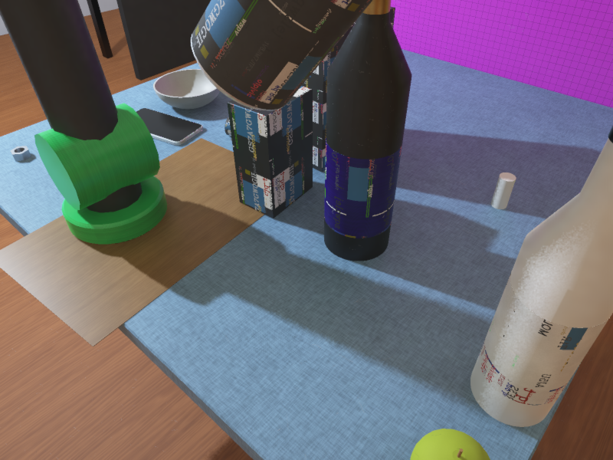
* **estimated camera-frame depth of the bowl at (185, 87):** 99 centimetres
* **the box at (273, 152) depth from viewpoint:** 62 centimetres
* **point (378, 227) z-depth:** 59 centimetres
